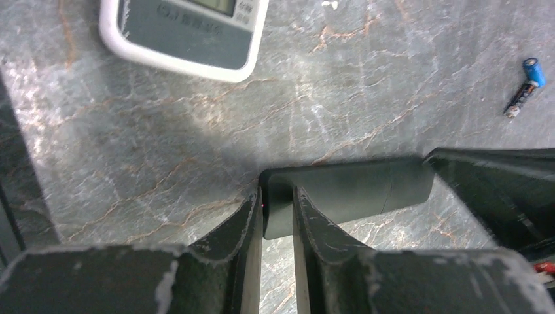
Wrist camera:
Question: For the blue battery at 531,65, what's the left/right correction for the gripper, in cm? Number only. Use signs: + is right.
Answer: 23.6

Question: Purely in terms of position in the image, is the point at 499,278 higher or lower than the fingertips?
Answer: lower

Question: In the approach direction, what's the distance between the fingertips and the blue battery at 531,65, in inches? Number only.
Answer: 6.0

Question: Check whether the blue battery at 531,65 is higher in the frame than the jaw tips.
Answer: yes

